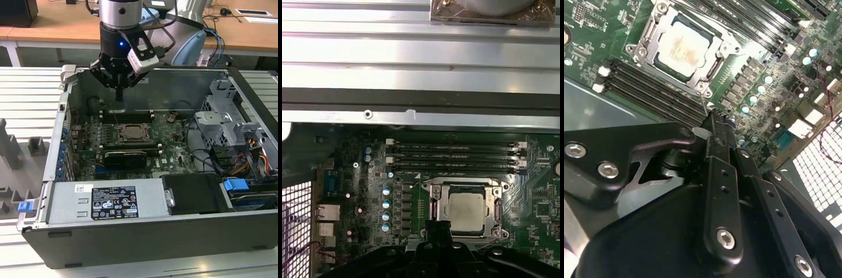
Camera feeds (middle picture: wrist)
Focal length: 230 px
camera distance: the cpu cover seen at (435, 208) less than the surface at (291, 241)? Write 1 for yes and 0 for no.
0
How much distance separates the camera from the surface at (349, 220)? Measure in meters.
Close to 0.267 m.
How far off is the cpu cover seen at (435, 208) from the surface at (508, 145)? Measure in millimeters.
Straight line: 112 mm.
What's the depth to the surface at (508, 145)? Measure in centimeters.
Roughly 26.6 cm from the viewpoint.
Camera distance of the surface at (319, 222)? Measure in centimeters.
The surface at (319, 222) sits about 24.0 cm away.
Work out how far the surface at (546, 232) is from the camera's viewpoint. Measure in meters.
Around 0.265 m.
